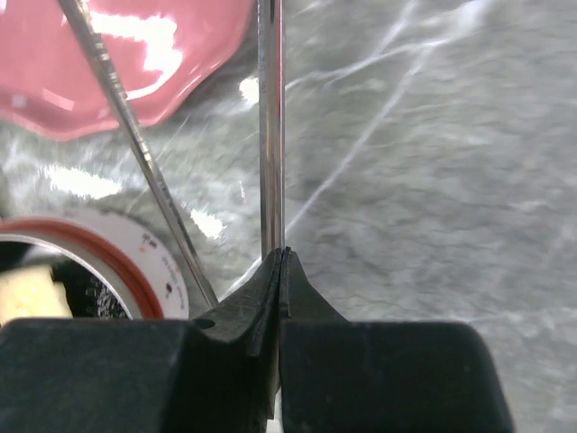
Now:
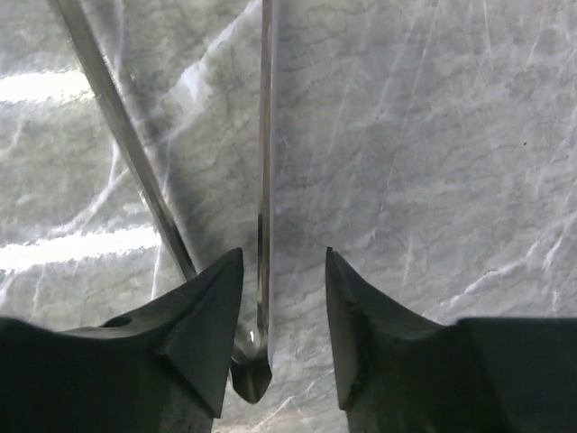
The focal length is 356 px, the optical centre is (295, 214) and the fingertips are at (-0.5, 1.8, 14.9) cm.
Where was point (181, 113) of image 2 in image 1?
[450, 30]
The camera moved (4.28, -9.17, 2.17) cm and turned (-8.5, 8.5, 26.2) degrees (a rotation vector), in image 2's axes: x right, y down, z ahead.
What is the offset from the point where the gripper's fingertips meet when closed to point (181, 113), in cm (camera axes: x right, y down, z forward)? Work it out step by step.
In image 1: (450, 30)
Lens distortion: small
Without the rotation = (450, 30) rotated by (8.5, -8.5, -26.2) degrees = (291, -76)
Disparity in y = -76 - 113 = -189 px
Pixels from centre = -76 - 214 = -290 px
Depth = (focal length · move down - pixels from centre · move ahead) / disparity = (356 · (-9.17) - (-290) · 2.17) / (-189) = (-3264.52 - (-629.3)) / (-189) = -2635.22 / (-189) = 13.9 cm
Right of the camera = (x - centre x) · depth / focal length = (181 - 295) · 13.9 / 356 = -4.5 cm
Down from the camera = (y - centre y) · depth / focal length = (113 - 214) · 13.9 / 356 = -3.9 cm
From the fingertips = (right, down, depth) - fingertips = (-4.5, -3.9, 13.9) - (-0.5, 1.8, 14.9) = (-4.0, -5.7, -1.0) cm
Would the fingertips close on that exact spot? no
